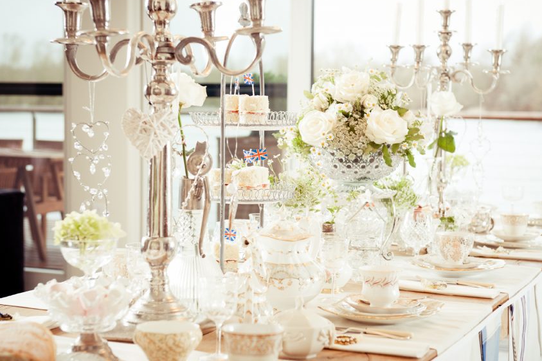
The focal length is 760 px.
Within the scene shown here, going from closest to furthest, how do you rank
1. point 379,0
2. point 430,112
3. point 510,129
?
1. point 430,112
2. point 379,0
3. point 510,129

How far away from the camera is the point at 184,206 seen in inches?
64.8

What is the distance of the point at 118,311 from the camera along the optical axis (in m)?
1.35

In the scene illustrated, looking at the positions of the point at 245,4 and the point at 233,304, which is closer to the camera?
the point at 233,304

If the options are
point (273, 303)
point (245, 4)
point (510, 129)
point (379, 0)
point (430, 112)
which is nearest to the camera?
point (273, 303)

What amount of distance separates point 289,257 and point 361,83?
0.80m

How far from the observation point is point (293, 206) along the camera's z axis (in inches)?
86.9

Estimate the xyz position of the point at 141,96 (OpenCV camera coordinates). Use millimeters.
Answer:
(-813, -526, 4791)

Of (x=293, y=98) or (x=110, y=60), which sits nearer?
(x=110, y=60)

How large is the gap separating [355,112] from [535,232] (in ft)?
3.13

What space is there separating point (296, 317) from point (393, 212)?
0.86 meters

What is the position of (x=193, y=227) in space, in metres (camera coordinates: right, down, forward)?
(-0.17, 0.10, 1.67)

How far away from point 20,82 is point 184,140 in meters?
4.02

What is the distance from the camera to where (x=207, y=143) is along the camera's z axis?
1.62m

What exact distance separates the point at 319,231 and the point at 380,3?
360 centimetres

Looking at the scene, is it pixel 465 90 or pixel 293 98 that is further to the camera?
pixel 465 90

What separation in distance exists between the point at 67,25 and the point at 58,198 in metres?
4.06

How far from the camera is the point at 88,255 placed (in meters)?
1.47

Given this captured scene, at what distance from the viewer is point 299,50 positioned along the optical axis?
4819 mm

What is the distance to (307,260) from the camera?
1.65 m

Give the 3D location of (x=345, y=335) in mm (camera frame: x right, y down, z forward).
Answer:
(147, 305, 1506)

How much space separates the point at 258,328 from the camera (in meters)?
1.21

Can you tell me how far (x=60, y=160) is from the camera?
535 cm
